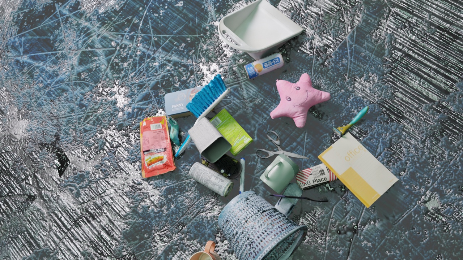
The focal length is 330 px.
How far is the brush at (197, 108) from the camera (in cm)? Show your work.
Opposite edges: (226, 87), (175, 155)
Physical size parallel to the image plane ≈ 29.1 cm
Size in the image = √((226 − 175)² + (155 − 87)²) = 85 px
Distance = focal length × physical size / size in the image = 330 × 29.1 / 85 = 113.0 cm
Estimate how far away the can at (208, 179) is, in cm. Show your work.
Opposite edges: (190, 167), (230, 190)
Physical size parallel to the image plane ≈ 15.1 cm
Size in the image = √((230 − 190)² + (190 − 167)²) = 46 px
Distance = focal length × physical size / size in the image = 330 × 15.1 / 46 = 108.3 cm
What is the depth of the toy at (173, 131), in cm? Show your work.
Opposite edges: (171, 117), (175, 145)
Physical size parallel to the image plane ≈ 9.8 cm
Size in the image = √((175 − 171)² + (145 − 117)²) = 28 px
Distance = focal length × physical size / size in the image = 330 × 9.8 / 28 = 115.5 cm
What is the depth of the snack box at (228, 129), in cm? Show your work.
Opposite edges: (215, 115), (244, 148)
Physical size parallel to the image plane ≈ 15.3 cm
Size in the image = √((244 − 215)² + (148 − 115)²) = 44 px
Distance = focal length × physical size / size in the image = 330 × 15.3 / 44 = 114.8 cm
